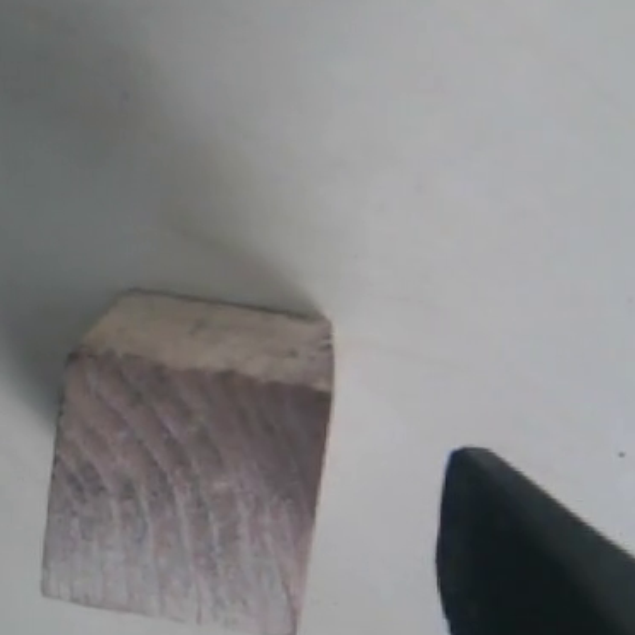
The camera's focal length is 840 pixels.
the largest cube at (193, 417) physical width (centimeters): 4
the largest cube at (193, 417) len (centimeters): 5
